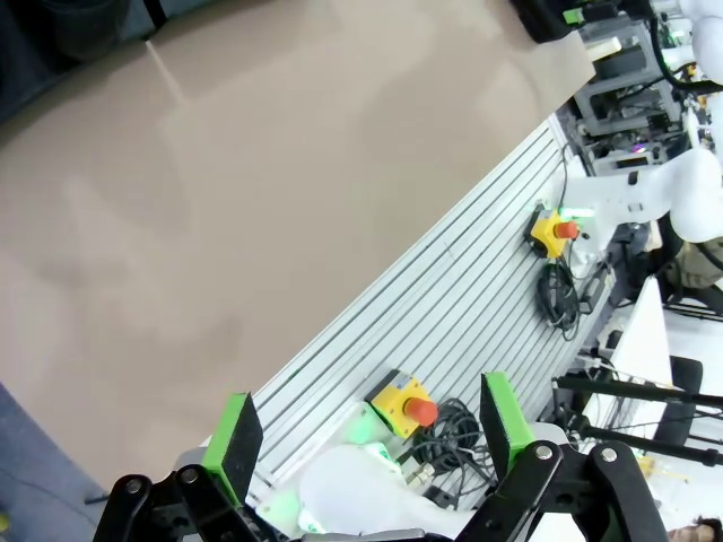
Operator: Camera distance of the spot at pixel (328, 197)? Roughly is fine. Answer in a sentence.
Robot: The estimated depth of the spot at pixel (328, 197) from the camera is 44 cm.
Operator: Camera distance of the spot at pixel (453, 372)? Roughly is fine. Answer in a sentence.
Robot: Relative to the camera, the spot at pixel (453, 372) sits at a depth of 73 cm.
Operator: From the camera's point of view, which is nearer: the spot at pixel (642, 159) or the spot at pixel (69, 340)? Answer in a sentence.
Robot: Comparing the spot at pixel (642, 159) with the spot at pixel (69, 340), the nearer to the camera is the spot at pixel (69, 340).
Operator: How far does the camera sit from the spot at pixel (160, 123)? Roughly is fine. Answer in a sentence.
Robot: The camera's distance to the spot at pixel (160, 123) comes out to 34 cm.
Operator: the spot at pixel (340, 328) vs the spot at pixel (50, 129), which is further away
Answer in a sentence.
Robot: Measured from the camera, the farther of the spot at pixel (340, 328) and the spot at pixel (50, 129) is the spot at pixel (340, 328).
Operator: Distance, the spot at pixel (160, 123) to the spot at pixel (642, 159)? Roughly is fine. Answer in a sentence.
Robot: The direct distance between the spot at pixel (160, 123) and the spot at pixel (642, 159) works out to 280 cm.
